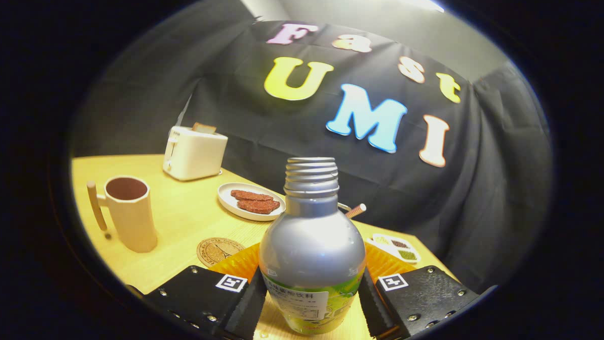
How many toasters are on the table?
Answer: There is one toaster on the table.
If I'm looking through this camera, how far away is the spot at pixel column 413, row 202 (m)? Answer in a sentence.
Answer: The distance from the camera to the spot at pixel column 413, row 202 comes out to 0.626 m.
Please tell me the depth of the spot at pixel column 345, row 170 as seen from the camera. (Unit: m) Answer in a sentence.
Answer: The distance between the lens and the spot at pixel column 345, row 170 is 0.680 m.
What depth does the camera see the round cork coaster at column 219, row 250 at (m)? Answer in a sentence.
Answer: The camera sees the round cork coaster at column 219, row 250 at a depth of 0.211 m.
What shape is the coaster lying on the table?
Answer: The coaster is round.
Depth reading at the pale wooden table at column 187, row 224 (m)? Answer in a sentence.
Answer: Seen from the camera, the pale wooden table at column 187, row 224 lies at a depth of 0.249 m.
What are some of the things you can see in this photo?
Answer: In view are a silver bottle held by a black gripper, a mug, a white toaster, a plate of food, a coaster, a table, and colorful letters on a black cloth.
